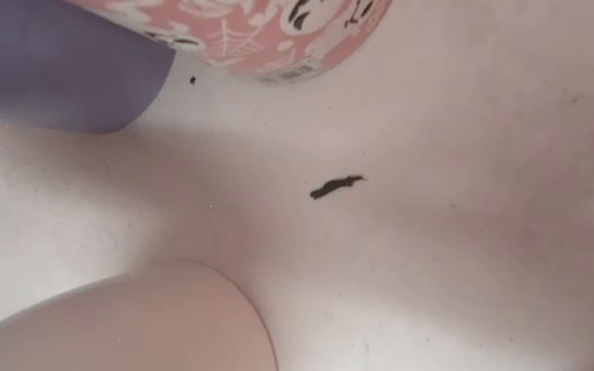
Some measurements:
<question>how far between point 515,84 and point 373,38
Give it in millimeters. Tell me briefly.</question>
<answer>45 mm</answer>
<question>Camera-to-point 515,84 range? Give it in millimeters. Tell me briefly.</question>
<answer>147 mm.</answer>
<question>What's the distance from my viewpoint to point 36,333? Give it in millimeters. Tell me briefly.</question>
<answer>It's roughly 114 mm from the lens.</answer>
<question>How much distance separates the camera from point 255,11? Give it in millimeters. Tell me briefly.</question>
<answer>Roughly 108 mm from the viewpoint.</answer>
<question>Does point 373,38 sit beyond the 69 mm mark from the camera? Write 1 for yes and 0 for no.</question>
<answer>1</answer>
